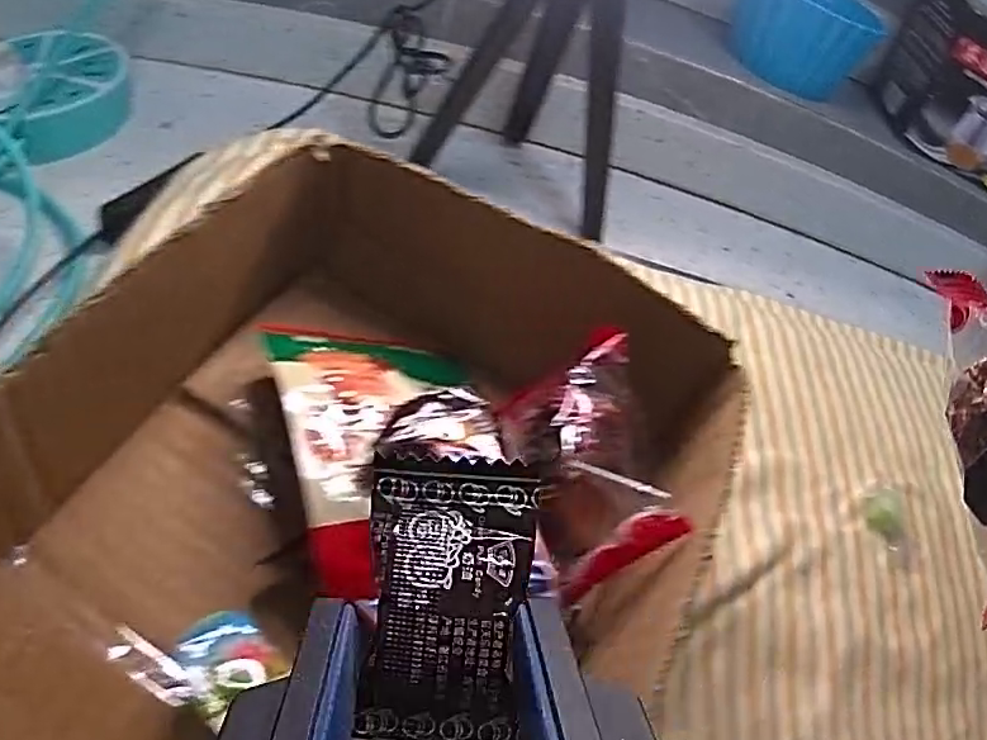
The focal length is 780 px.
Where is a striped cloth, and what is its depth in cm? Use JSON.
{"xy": [831, 592], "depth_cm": 26.5}
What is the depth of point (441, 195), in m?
0.257
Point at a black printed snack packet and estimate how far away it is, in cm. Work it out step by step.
Pixel: (445, 605)
Opposite edges: (378, 600), (516, 610)
Apparent size = √((516 - 378)² + (610 - 600)²) = 138 px
Physical size ≈ 2.2 cm
Distance from the camera = focal length × physical size / apparent size = 780 × 2.2 / 138 = 12.4 cm
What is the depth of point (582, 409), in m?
0.226
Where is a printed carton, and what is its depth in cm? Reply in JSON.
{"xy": [977, 91], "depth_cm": 40.0}
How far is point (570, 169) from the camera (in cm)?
47.0
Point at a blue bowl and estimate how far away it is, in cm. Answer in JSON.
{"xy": [806, 22], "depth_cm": 39.5}
